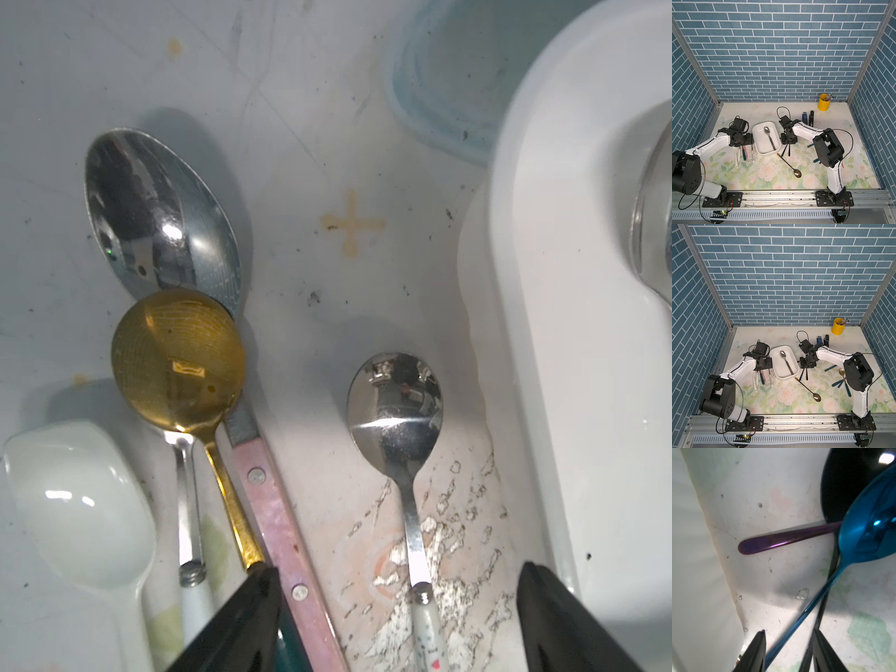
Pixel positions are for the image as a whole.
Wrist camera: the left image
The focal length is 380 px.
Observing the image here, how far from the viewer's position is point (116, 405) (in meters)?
0.153

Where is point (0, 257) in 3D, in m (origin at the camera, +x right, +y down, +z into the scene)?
(-0.112, -0.025, 0.153)

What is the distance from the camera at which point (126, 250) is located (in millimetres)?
130

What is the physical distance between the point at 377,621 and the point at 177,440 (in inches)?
4.17

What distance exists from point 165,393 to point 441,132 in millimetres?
131

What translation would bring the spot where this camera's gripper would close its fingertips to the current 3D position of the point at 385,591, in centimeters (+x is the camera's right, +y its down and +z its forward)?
(0.4, 4.5, 6.0)

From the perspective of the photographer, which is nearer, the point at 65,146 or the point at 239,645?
the point at 239,645

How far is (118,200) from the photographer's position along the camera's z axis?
126mm

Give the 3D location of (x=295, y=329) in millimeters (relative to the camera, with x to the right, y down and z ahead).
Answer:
(-14, -2, 149)

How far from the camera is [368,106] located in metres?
0.144

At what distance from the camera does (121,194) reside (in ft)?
0.411

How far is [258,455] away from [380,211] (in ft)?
0.315

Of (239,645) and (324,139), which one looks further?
(324,139)

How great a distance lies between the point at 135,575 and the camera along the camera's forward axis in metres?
0.149

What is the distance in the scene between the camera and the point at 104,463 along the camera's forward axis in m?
0.140

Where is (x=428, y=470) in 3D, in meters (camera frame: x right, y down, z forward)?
(0.038, 0.052, 0.148)

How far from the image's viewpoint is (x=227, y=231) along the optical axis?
0.135 metres

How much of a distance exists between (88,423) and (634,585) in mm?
225

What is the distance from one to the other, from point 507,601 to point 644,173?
170 millimetres

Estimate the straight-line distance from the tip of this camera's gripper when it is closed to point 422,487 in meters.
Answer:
0.060

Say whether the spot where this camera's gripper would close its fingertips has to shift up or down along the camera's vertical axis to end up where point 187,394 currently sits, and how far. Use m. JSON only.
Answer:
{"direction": "up", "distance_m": 0.036}

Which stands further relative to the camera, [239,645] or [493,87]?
[493,87]

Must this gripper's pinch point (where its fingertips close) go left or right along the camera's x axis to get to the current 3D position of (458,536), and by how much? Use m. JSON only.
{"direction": "right", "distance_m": 0.035}

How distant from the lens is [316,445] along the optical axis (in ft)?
0.492

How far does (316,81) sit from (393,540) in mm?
168
